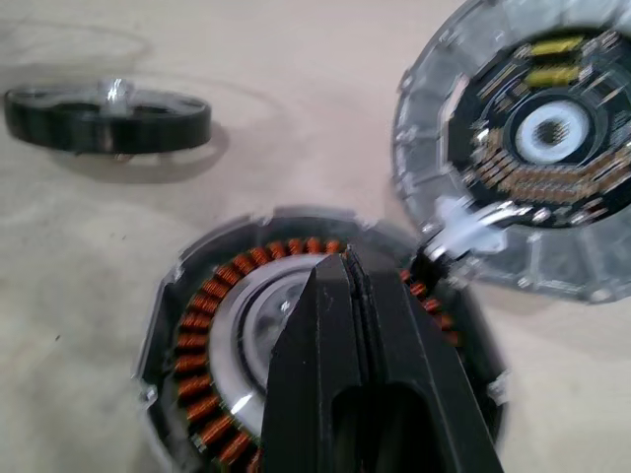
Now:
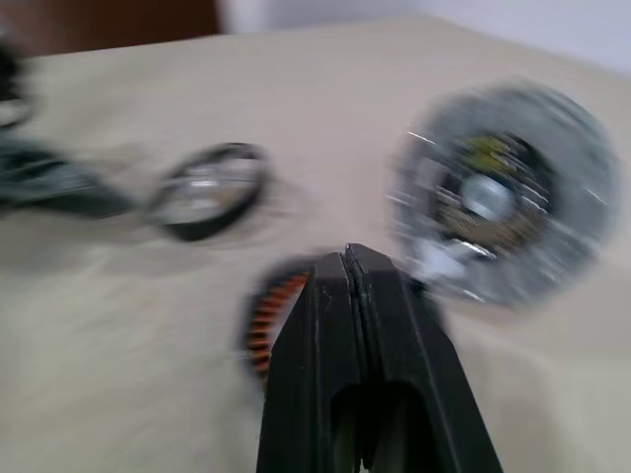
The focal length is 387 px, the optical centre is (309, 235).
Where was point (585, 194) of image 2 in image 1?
out of view
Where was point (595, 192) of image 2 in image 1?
out of view
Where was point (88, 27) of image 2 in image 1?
out of view
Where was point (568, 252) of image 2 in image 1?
out of view
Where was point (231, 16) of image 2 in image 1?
out of view
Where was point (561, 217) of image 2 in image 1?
out of view
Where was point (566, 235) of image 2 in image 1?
out of view
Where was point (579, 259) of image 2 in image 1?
out of view
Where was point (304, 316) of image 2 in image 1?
on the gripper
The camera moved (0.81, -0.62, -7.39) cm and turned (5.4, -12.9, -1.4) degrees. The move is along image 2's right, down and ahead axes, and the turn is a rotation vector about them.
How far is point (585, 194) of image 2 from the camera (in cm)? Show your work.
Same point in image 1: out of view, so can't triangulate
Depth by eye ≈ 13.4 cm
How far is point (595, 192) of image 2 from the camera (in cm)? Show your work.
Same point in image 1: out of view, so can't triangulate
Depth by eye ≈ 13.1 cm
